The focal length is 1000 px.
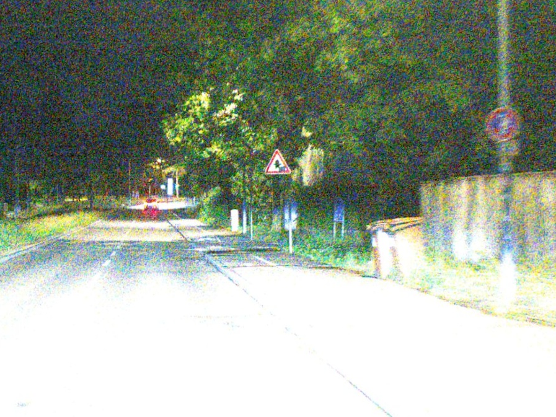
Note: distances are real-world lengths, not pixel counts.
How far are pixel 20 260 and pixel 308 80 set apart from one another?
11.0 meters

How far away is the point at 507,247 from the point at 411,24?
11885 mm

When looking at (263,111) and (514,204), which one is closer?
(514,204)

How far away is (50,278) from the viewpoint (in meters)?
22.3

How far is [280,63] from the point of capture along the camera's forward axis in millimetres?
24904

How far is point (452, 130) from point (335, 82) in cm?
321

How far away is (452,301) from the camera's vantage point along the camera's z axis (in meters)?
15.1

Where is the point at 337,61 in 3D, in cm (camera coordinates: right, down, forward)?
(132, -316, 2278)

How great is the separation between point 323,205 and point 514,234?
3157 cm

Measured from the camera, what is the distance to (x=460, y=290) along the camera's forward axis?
50.5ft

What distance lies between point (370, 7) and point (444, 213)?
15.8 feet

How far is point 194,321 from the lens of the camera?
13.8 m

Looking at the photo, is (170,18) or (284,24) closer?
(284,24)

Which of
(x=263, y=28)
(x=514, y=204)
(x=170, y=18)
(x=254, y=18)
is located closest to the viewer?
(x=514, y=204)

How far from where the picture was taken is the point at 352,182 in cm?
5109

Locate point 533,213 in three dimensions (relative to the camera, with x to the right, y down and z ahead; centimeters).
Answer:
(381, 7, 1558)

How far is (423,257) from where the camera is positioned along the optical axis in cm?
1796

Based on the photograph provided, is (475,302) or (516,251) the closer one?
(475,302)

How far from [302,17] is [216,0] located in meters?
2.54

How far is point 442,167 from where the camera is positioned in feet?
95.2

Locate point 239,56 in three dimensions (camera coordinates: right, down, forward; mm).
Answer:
(-966, -3640, 25239)

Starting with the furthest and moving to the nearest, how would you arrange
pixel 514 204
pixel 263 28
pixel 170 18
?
pixel 170 18
pixel 263 28
pixel 514 204

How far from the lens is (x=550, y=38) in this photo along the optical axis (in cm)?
2446
